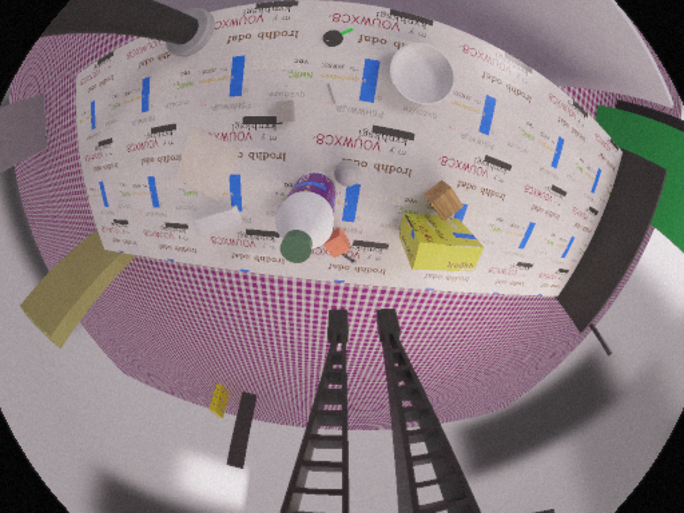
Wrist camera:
> How far do I shift left or right to line up with the block at (285, 111)?
A: right by 8.9 centimeters
B: left by 8.9 centimeters
B
> Tell me the distance from the viewpoint to the block at (444, 199).
A: 70.5 centimeters
B: 15.0 centimeters
C: 152.5 centimeters
D: 32.5 centimeters
D
> Across and up/down, how far is the bowl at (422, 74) from where the TCP is pointing?
A: left by 10.8 centimeters; down by 17.9 centimeters
B: left by 10.8 centimeters; up by 17.9 centimeters
C: right by 10.8 centimeters; up by 17.9 centimeters
D: right by 10.8 centimeters; down by 17.9 centimeters
C
